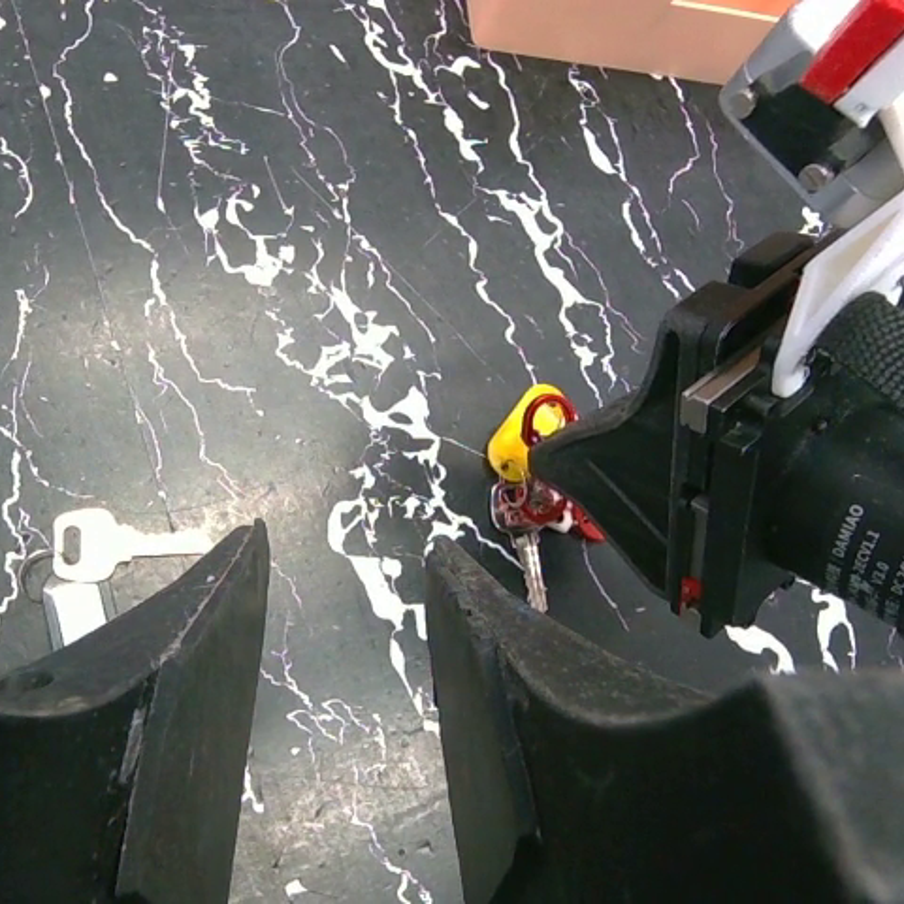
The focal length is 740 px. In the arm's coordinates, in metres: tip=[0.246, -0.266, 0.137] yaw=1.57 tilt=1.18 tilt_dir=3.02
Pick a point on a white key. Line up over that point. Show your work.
White key: at (91, 545)
Spot straight below the gripper: (254, 606)
Gap right in the picture ≈ -0.057 m
Gap up in the picture ≈ 0.019 m
Picture right, in the arm's axes = (cos(yaw), sin(yaw)) = (cos(1.57), sin(1.57)) = (0.001, 1.000)
Picture up, in the arm's axes = (-sin(yaw), cos(yaw)) = (-1.000, 0.001)
Move = gap right × picture right + gap up × picture up = -0.057 × (0.001, 1.000) + 0.019 × (-1.000, 0.001) = (-0.019, -0.057) m
New position = tip + move = (0.246, -0.266) + (-0.019, -0.057) = (0.227, -0.323) m
Length of the move = √((-0.019)² + (-0.057)²) = 0.060 m
Lined up to begin with (within 0.02 m)? 0.060 ≥ 0.02, so no
